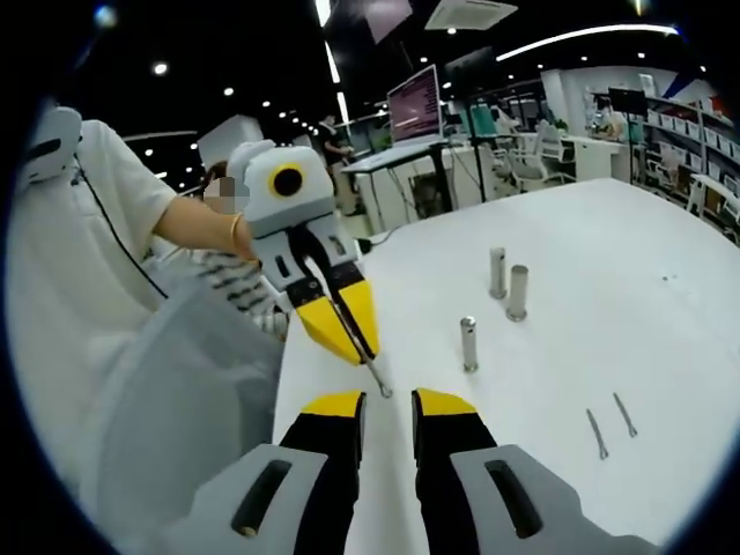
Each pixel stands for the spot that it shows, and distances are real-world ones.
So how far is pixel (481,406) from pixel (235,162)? ~11.5 inches
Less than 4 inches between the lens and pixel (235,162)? no
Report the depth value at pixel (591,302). ~8.9 inches
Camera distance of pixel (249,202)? ~6.2 inches
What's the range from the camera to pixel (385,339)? ~11.4 inches
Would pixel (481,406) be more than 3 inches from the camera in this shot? yes
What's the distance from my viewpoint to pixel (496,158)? ~88.0 inches
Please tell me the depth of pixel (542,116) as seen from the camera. ~144.2 inches
